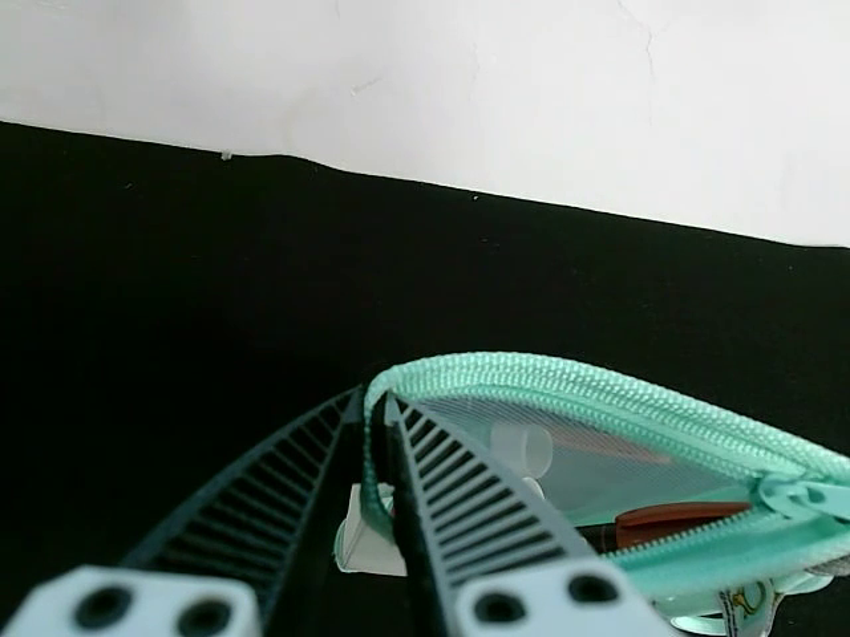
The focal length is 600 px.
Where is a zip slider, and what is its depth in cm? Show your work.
Location: (798, 498)
Edge pixels: (800, 520), (808, 481)
Span in pixels = √((808 - 800)² + (520 - 481)²) = 40 px
True span ≈ 1.0 cm
Depth = focal length × true span / span in pixels = 600 × 1.0 / 40 = 15.0 cm
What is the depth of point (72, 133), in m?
0.24
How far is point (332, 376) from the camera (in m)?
0.25
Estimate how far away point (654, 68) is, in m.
0.29
